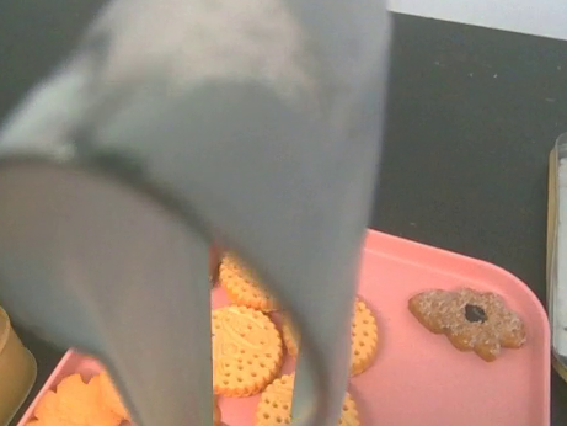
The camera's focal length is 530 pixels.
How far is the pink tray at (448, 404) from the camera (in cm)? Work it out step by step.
Actual span ≈ 8.0 cm
Edge pixels: (381, 344), (549, 346)
Apparent span = √((549 - 381)² + (346 - 344)²) = 168 px
Depth = focal length · actual span / apparent span = 530 · 8.0 / 168 = 25.2 cm
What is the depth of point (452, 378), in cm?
25.7
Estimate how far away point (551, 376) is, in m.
0.259
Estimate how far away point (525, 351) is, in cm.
26.4
